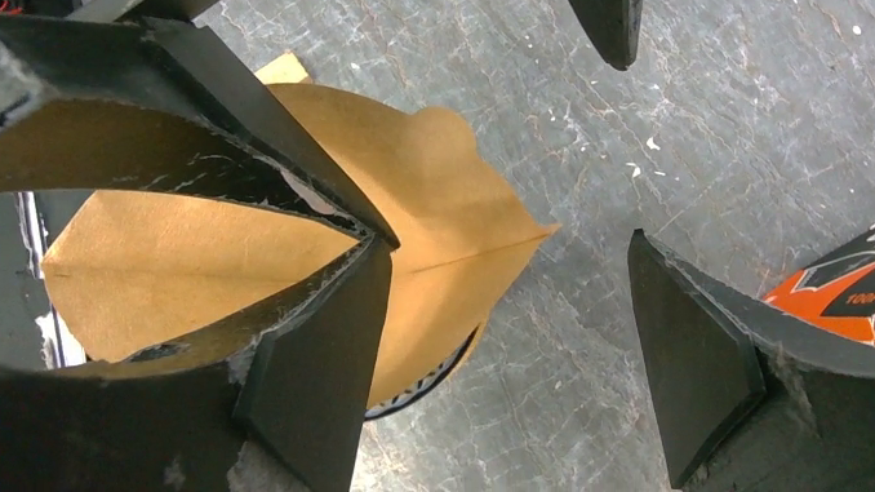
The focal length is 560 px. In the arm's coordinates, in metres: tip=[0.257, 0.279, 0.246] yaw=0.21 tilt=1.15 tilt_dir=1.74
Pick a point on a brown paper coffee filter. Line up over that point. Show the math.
Brown paper coffee filter: pixel (161, 260)
Spot straight below the gripper: (503, 256)
Offset right in the picture ~ -0.098 m
Offset up in the picture ~ -0.003 m
Picture right, in the arm's axes = (cos(yaw), sin(yaw)) = (cos(0.21), sin(0.21)) = (0.978, 0.208)
Picture up, in the arm's axes = (-sin(yaw), cos(yaw)) = (-0.208, 0.978)
Move = offset right * picture right + offset up * picture up = -0.098 * (0.978, 0.208) + (-0.003) * (-0.208, 0.978) = (-0.095, -0.023) m
New position = tip + move = (0.257, 0.279) + (-0.095, -0.023) = (0.162, 0.256) m
Length of the move = sqrt((-0.095)**2 + (-0.023)**2) = 0.098 m
Lined up before the move (within 0.02 m)? 0.098 >= 0.02, so no
